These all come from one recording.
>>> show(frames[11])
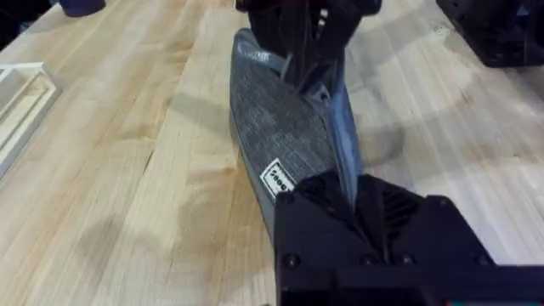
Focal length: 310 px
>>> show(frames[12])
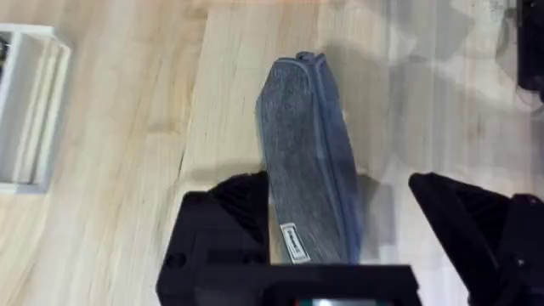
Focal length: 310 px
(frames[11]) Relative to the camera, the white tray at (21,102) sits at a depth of 14.6 inches.
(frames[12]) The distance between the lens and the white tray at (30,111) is 13.8 inches.
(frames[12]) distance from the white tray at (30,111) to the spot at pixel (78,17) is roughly 5.2 inches
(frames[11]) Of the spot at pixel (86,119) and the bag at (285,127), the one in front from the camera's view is the bag at (285,127).
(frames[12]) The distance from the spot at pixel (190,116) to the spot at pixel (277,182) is 5.4 inches.
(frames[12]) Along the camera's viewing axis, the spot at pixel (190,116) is 14.2 inches out.
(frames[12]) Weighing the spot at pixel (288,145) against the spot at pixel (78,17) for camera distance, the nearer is the spot at pixel (288,145).
